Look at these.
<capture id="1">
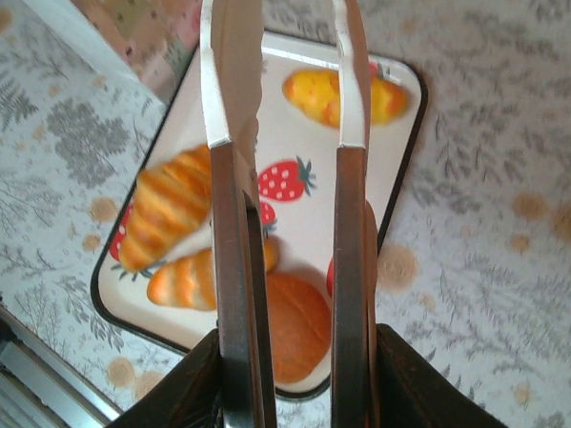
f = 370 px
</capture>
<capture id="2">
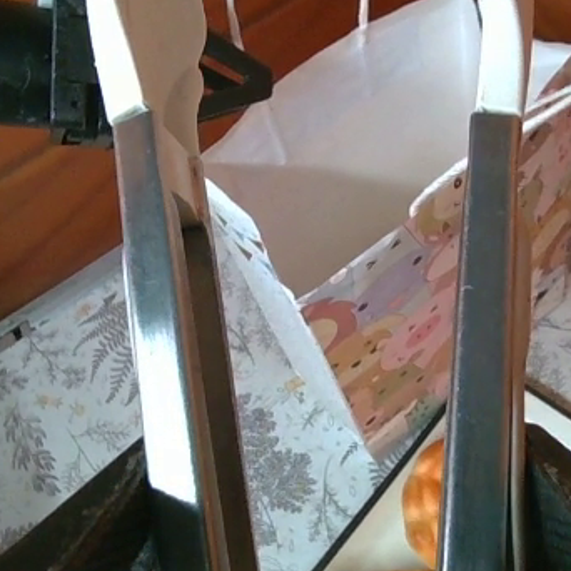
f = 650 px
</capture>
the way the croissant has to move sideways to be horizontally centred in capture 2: left.
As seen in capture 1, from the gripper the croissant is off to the left.
